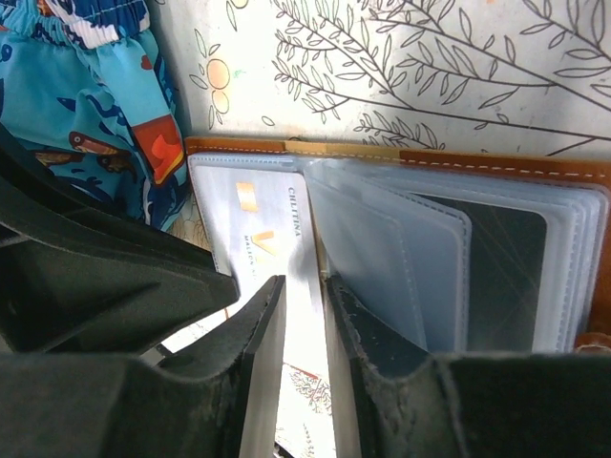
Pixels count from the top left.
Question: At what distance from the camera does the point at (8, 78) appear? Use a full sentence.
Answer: The point at (8, 78) sits 16.4 centimetres from the camera.

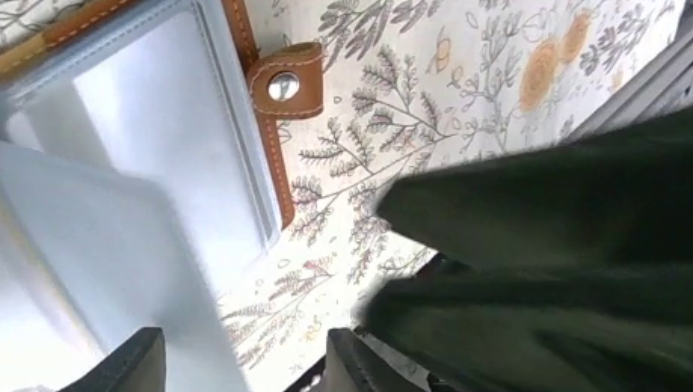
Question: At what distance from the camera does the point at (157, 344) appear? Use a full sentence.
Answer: The point at (157, 344) sits 12.5 centimetres from the camera.

